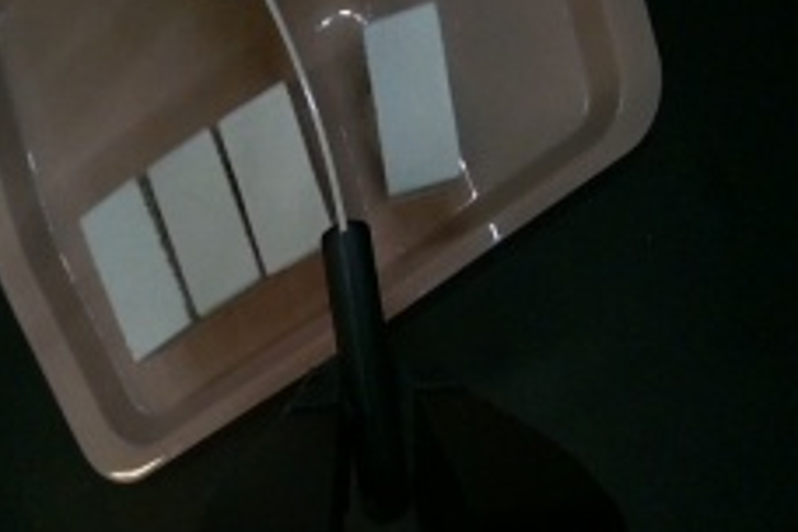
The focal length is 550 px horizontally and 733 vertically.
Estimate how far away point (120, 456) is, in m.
0.179
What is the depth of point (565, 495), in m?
0.078
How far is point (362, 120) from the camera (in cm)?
17.5
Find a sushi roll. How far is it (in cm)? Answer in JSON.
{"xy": [218, 204], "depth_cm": 14.6}
